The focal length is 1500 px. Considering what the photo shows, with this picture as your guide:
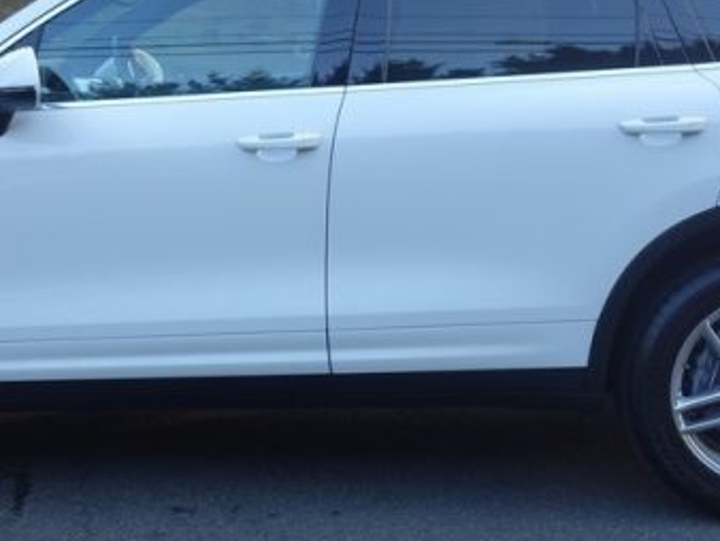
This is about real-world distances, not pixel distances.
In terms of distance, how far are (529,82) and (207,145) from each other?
1.02m

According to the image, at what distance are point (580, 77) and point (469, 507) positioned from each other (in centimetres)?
142

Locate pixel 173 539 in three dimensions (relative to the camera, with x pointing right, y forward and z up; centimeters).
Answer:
(-57, 461, -82)

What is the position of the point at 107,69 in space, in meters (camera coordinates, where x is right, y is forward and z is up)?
(-0.80, 4.72, 0.64)

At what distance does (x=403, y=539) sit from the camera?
4.63m

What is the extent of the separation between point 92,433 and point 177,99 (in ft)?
5.30

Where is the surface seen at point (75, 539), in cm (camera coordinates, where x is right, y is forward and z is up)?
(-87, 459, -82)

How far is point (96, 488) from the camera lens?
16.6 ft

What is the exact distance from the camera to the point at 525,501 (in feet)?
16.4

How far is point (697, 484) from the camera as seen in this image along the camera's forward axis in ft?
15.4

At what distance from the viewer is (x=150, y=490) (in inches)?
199

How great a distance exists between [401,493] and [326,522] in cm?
38

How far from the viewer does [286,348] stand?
464cm

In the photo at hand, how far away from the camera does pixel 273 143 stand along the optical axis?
456 cm

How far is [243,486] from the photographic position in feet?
16.7

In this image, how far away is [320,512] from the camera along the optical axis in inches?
191

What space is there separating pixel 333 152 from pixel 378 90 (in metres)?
0.25

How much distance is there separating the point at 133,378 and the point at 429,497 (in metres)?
1.08
